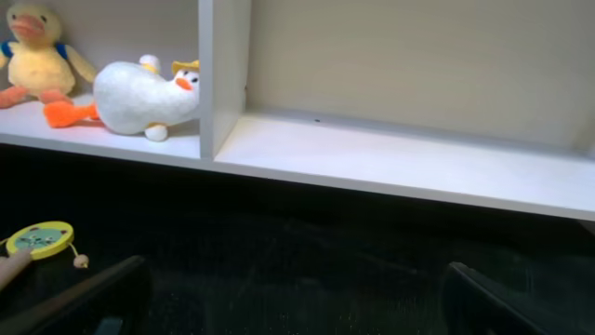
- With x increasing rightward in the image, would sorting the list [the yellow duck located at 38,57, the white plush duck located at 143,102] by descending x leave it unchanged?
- no
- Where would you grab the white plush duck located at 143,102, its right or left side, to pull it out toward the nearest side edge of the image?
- left
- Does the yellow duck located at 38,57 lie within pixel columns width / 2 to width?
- no
